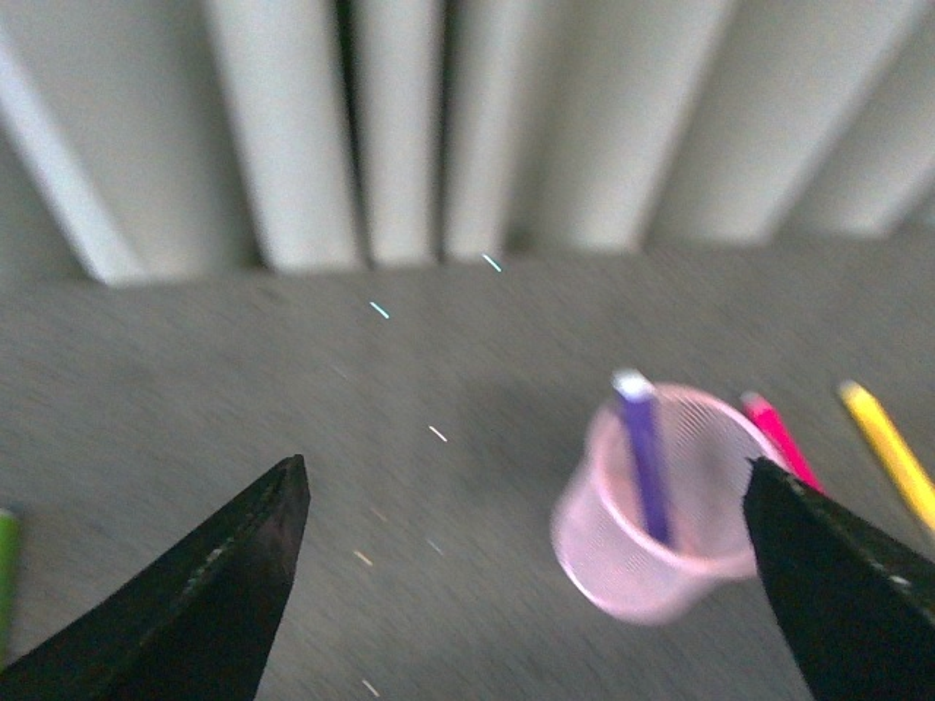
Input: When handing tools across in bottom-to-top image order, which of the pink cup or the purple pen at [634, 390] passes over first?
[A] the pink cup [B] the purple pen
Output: A
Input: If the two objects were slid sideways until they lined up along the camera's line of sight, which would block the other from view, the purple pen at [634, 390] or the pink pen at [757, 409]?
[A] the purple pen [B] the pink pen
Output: A
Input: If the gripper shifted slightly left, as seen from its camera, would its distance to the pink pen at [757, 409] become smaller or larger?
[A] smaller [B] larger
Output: B
